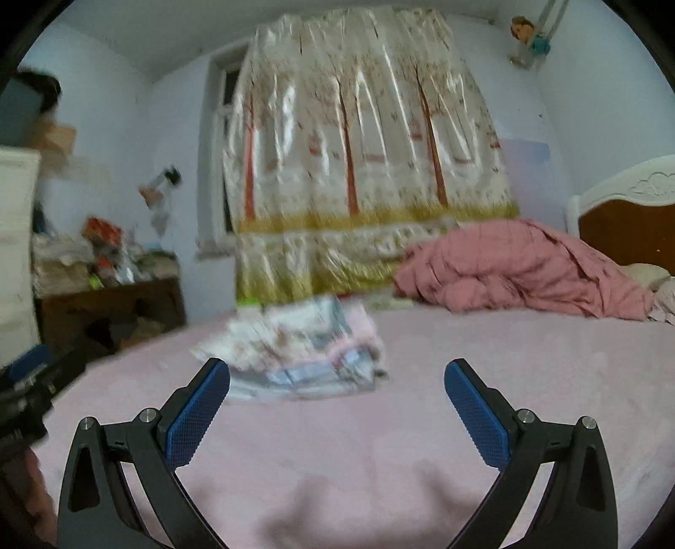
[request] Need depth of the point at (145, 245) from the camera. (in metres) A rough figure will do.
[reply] 1.38 metres
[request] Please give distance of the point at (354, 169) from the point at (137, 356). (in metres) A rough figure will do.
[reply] 1.19 metres
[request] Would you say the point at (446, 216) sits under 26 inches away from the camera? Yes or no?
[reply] no
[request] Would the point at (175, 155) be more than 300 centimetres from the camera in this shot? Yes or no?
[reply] no
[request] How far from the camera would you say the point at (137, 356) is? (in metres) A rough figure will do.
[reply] 0.57 metres
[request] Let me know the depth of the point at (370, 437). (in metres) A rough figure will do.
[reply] 0.29 metres
